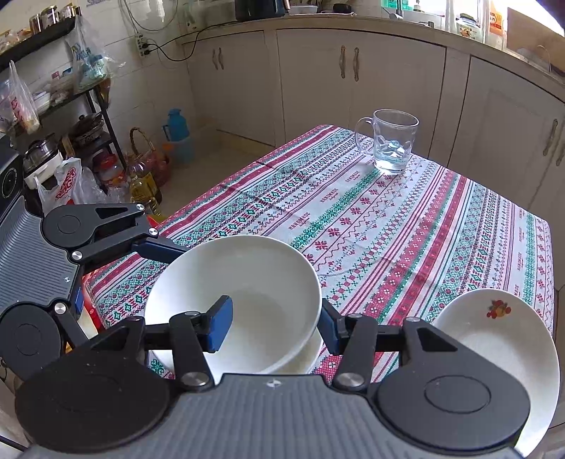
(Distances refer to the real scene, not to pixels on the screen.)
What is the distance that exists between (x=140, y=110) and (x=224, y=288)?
1.72 m

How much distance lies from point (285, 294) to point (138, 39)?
5.855 feet

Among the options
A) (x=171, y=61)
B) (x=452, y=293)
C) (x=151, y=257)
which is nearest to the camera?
(x=151, y=257)

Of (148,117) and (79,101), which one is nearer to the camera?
(79,101)

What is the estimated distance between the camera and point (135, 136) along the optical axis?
4.631 feet

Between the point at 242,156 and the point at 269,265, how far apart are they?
1564 mm

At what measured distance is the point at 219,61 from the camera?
126.6 centimetres

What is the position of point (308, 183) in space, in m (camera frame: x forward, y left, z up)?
(0.419, -0.057, 0.096)

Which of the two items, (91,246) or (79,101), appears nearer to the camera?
(91,246)

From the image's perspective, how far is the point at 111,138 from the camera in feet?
3.68

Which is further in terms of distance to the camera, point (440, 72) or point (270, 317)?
point (440, 72)

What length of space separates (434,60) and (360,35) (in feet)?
0.95

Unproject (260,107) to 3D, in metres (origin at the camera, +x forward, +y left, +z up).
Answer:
(1.325, 0.073, 0.747)

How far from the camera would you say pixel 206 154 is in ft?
5.51

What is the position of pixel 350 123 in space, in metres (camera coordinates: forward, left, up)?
(1.022, -0.335, 0.514)

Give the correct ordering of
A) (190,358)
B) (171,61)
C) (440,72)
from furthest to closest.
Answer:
(171,61) > (440,72) > (190,358)

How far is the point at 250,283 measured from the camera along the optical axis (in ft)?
0.59

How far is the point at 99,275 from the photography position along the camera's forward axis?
12.71 inches

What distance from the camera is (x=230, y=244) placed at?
0.581 ft

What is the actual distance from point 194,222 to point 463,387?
38.1cm

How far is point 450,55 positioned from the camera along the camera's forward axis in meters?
0.54

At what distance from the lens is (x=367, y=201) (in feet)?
1.23

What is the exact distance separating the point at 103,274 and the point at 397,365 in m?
0.39
